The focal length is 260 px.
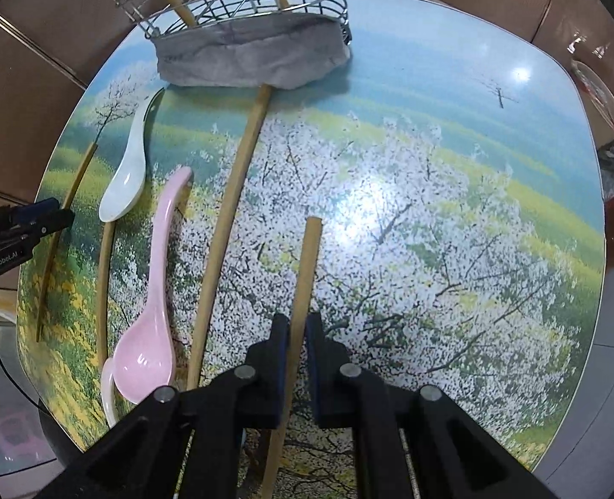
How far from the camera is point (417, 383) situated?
177 mm

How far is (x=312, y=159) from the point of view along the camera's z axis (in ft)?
0.725

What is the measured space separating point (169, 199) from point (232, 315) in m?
0.123

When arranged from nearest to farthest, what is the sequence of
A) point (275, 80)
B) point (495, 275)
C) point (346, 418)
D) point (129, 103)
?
point (346, 418), point (495, 275), point (275, 80), point (129, 103)

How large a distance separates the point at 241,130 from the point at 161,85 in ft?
0.630

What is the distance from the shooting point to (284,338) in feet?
0.342

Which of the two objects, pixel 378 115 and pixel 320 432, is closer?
pixel 320 432

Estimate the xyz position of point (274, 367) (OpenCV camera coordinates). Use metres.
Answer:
(-0.011, 0.041, 0.085)

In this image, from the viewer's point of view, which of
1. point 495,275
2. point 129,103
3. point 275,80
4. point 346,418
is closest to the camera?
point 346,418

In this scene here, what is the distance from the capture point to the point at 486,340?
172 mm

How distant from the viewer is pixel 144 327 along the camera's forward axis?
0.203m

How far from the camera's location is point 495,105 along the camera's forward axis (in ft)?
0.652

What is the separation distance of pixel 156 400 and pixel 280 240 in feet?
0.544

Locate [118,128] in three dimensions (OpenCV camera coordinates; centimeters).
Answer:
(-28.1, -18.3, 28.6)

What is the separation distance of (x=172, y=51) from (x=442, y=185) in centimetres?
30.2

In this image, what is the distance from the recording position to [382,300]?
0.634 feet

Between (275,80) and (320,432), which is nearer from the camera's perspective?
(320,432)

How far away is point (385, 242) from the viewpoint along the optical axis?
0.657 feet

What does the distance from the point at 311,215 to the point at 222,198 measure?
8.6cm

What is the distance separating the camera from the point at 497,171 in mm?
191

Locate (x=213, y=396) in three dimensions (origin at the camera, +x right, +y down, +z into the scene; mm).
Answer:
(-27, 44, 65)

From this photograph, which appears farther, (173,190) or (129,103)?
(129,103)

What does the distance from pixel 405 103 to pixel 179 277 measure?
10.91 inches
